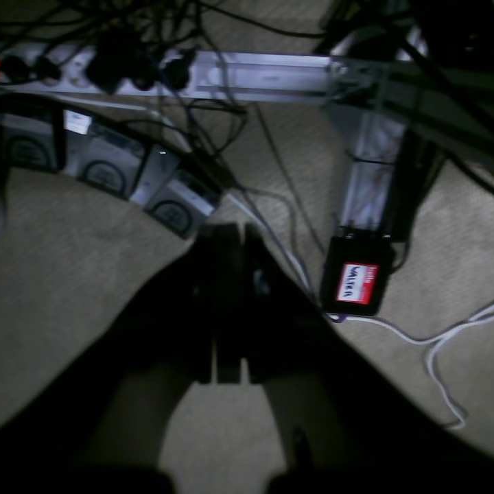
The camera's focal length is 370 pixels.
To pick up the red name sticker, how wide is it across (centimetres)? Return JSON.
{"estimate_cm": 5.6}
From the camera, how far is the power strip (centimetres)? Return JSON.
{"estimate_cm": 45.8}
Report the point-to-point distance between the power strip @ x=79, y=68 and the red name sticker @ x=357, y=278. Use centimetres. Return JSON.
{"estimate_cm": 49.6}
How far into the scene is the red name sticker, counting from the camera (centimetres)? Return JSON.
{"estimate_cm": 59.8}
